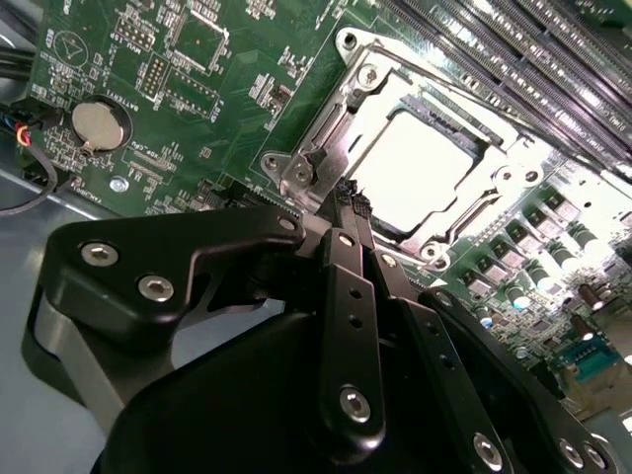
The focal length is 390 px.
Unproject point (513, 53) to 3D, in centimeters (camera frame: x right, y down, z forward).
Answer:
(7.0, -6.4, 13.6)

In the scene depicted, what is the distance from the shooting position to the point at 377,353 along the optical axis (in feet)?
0.26

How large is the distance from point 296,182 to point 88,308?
10.8 centimetres

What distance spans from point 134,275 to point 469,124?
0.426 feet

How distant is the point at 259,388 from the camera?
6.7 cm

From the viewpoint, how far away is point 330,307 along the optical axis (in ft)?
0.28

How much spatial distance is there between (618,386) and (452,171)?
153mm

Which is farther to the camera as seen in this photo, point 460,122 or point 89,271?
point 460,122

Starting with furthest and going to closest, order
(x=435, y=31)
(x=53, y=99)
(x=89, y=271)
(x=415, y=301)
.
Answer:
(x=53, y=99)
(x=435, y=31)
(x=415, y=301)
(x=89, y=271)

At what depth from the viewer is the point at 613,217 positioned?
0.17 metres

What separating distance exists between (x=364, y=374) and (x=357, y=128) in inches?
4.05

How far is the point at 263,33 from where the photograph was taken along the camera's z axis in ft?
0.46

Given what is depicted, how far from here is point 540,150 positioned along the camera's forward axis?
0.16m

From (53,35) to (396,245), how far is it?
0.522ft

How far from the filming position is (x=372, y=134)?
0.15m

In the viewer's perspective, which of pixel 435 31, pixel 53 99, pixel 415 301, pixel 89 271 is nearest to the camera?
pixel 89 271

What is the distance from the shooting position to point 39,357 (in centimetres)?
7.7

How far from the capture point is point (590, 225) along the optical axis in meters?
0.18

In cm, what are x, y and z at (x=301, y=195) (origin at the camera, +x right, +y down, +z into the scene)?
(-0.6, -1.7, 16.8)

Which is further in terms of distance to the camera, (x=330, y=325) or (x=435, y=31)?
(x=435, y=31)

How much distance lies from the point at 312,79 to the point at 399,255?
0.09 metres

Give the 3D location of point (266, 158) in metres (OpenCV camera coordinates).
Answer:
(-0.020, -0.032, 0.163)
